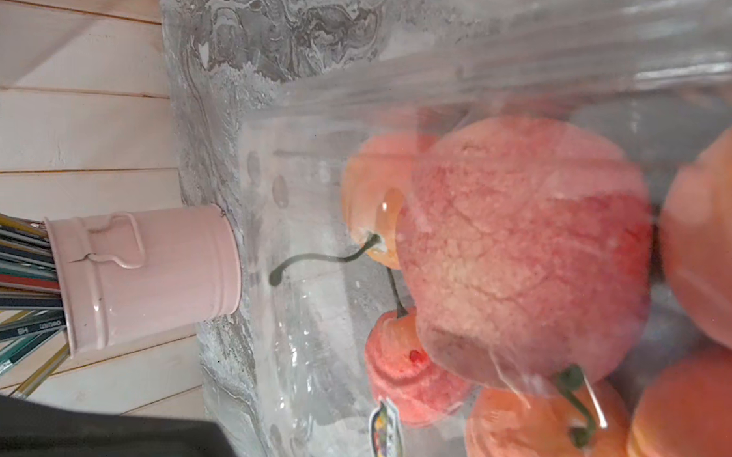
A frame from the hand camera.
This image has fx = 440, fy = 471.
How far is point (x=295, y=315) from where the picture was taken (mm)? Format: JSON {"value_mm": 298}
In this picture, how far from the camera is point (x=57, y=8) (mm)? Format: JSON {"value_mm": 440}
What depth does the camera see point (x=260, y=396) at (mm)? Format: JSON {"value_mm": 369}
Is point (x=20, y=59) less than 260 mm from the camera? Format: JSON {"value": false}
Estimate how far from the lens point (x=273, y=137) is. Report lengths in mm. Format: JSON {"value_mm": 290}
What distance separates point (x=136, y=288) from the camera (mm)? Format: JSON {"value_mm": 319}
